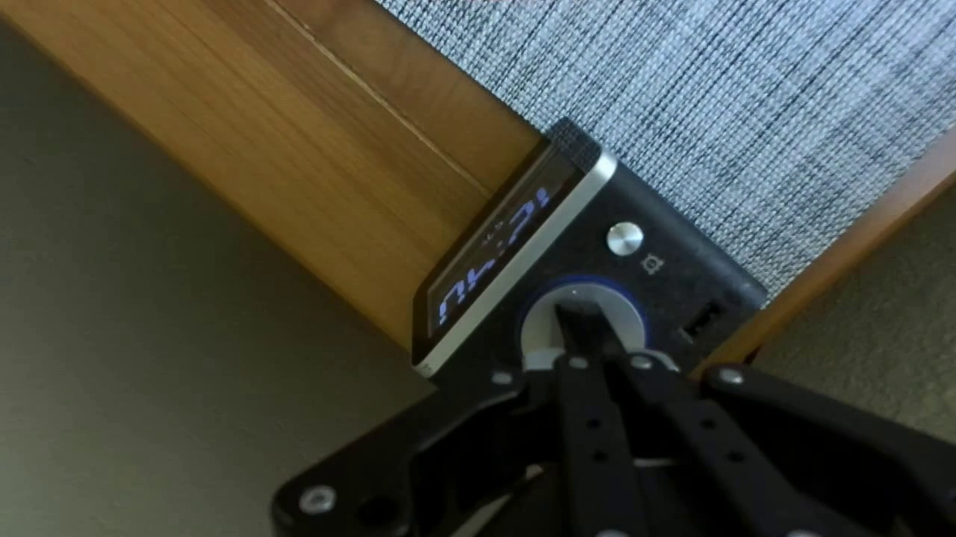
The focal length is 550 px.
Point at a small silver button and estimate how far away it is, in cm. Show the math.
Pixel: (624, 239)
Edges: (609, 247), (640, 228)
Size in the image = sqrt((640 - 609)^2 + (247 - 228)^2) = 36 px
Physical size: about 1.1 cm
Distance = focal length * physical size / size in the image = 550 * 1.1 / 36 = 16.8 cm
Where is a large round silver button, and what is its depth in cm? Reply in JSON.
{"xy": [542, 321], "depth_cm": 17.2}
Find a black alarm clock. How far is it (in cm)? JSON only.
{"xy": [680, 269], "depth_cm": 16.6}
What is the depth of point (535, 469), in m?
0.126
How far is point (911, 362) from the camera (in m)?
0.267
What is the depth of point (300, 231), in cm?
24.4
